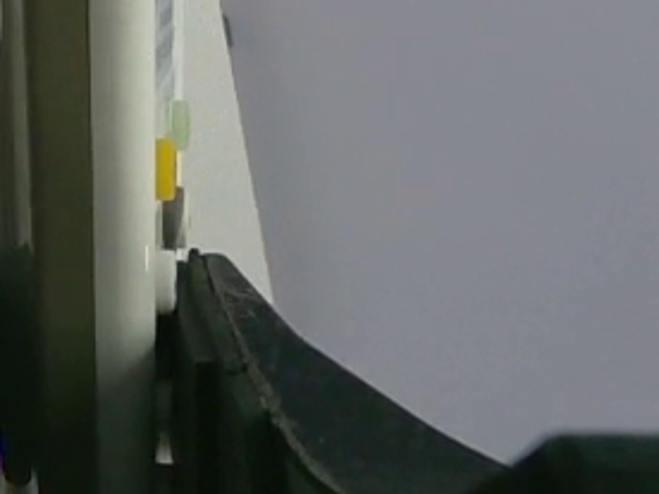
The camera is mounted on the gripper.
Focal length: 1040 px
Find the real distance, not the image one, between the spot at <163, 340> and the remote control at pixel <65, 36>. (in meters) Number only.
0.038
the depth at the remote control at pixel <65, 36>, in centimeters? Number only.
10.4
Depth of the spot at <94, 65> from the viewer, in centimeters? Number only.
10.5
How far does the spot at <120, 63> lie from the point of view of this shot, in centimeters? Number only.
10.5
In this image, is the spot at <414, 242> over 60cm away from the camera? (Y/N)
Y.
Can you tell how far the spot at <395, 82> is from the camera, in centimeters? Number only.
78.5
